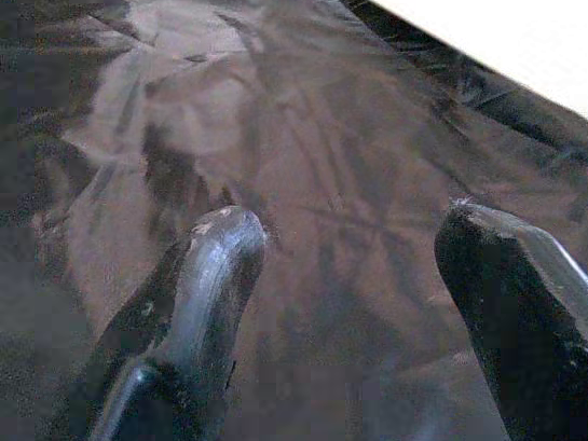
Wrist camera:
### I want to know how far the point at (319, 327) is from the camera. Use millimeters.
about 147 mm

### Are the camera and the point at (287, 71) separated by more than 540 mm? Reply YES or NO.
NO

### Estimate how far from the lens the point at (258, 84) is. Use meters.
about 0.26 m

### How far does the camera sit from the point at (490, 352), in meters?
about 0.08 m

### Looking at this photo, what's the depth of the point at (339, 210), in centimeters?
about 19 cm

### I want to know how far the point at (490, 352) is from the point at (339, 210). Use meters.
about 0.11 m

